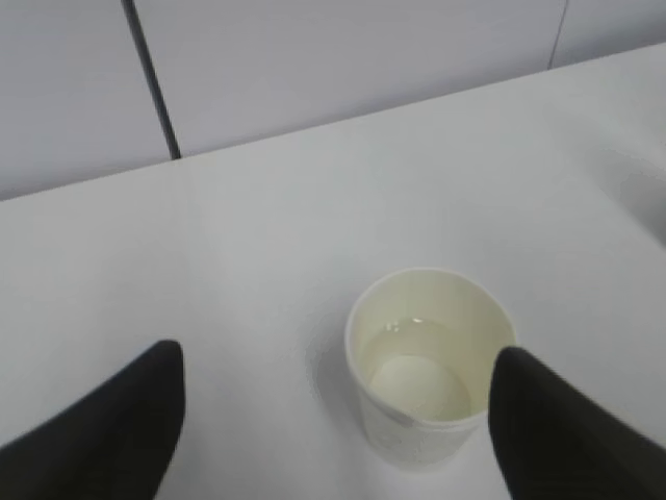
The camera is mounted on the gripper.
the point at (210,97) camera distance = 424 millimetres
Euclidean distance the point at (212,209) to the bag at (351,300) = No bag in this image
